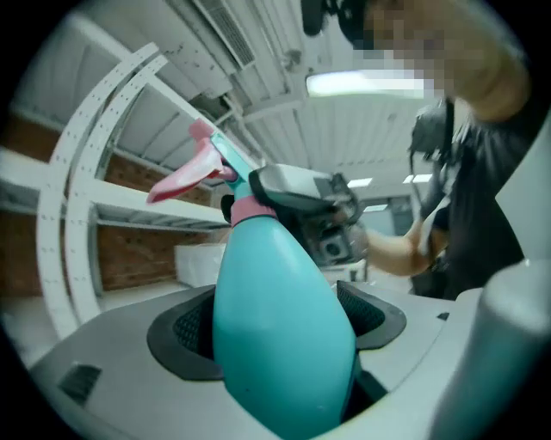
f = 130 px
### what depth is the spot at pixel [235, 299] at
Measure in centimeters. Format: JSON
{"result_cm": 6.6}

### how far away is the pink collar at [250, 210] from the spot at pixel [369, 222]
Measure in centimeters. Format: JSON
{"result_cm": 474.1}

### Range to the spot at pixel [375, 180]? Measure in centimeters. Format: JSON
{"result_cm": 315.9}

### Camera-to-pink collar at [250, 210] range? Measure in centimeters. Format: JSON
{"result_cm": 10.0}

